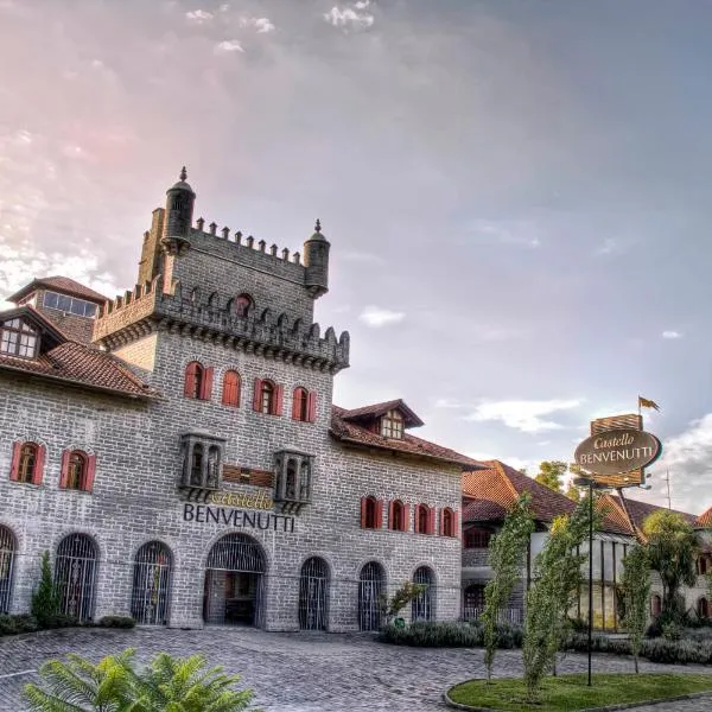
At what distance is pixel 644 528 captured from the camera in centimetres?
4434

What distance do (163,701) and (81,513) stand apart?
20321 millimetres

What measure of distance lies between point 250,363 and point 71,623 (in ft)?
38.9

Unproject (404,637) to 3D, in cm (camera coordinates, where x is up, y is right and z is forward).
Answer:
(-1037, 177, 3080)

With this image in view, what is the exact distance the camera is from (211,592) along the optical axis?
33.4 meters

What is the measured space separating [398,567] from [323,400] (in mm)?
8073

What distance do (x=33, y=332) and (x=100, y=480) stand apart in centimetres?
559

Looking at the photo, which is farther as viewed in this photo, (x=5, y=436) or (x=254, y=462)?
(x=254, y=462)

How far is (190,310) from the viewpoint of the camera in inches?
1262

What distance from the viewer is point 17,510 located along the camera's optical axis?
27.0m

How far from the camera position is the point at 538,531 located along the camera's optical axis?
41406 mm

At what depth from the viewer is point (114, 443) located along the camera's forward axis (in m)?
29.6

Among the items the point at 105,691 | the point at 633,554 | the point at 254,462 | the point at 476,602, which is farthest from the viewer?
the point at 476,602

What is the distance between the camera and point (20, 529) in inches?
1060

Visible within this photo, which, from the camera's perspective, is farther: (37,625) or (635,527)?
(635,527)

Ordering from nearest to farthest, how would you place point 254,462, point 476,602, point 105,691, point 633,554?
point 105,691
point 633,554
point 254,462
point 476,602

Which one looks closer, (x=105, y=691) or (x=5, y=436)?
(x=105, y=691)

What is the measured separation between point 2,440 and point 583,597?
92.2ft

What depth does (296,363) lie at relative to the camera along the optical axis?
3512cm

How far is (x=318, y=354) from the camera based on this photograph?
35594 mm

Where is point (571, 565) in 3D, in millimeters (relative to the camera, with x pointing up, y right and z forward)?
(-5327, 5478, 21297)

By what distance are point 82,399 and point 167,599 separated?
25.4ft

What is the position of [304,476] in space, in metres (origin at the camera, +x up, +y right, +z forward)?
(-4.91, -2.10, 34.12)
